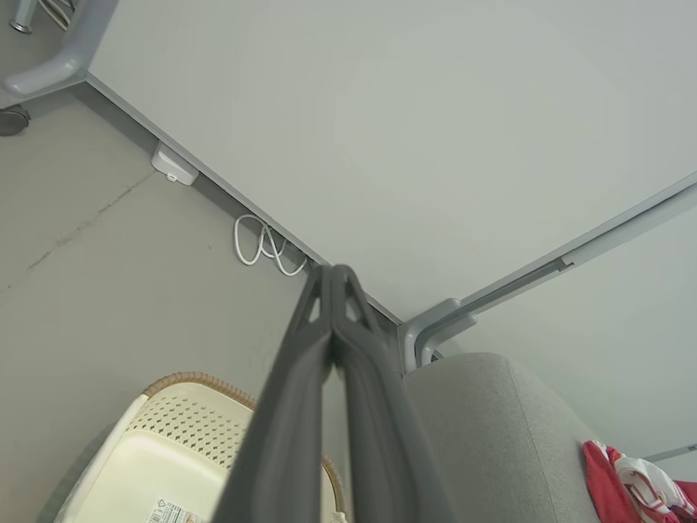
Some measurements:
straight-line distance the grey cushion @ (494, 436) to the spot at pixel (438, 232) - 41.4 cm.
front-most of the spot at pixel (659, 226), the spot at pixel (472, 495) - The spot at pixel (472, 495).
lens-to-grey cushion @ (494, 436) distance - 54.8 cm.
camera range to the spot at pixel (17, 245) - 46.7 cm.
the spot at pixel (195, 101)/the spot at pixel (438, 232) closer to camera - The spot at pixel (195, 101).
